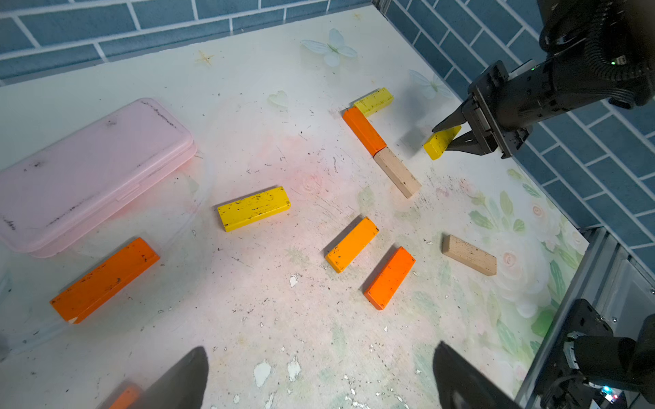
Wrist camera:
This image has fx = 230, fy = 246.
- Tell me the actual length of the loose yellow block @ [253, 209]. (Unit: mm) A rough figure will do.
- 89 millimeters
- closer to camera: the pink case or the tan block @ [396, 172]?
- the pink case
- In this image, which is closer: the table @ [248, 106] or the amber block @ [351, 244]?
- the amber block
